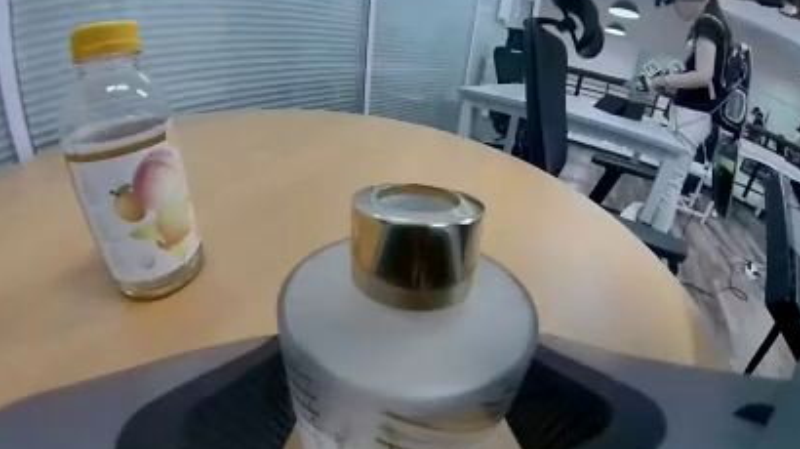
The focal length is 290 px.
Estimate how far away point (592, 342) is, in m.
0.161
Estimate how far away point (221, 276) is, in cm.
19.1
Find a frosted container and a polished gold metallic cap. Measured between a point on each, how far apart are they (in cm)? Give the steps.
Frosted container: pixel (406, 377), depth: about 4.9 cm
Polished gold metallic cap: pixel (418, 239), depth: about 5.2 cm
Gap across the image: about 2.6 cm
Depth gap = 5.2 - 4.9 = 0.3 cm
Straight-line distance = sqrt(gap across the image^2 + depth gap^2) = sqrt(2.6^2 + 0.3^2) = 2.6 cm
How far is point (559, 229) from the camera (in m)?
0.289
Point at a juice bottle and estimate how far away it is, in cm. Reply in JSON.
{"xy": [131, 182], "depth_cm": 12.9}
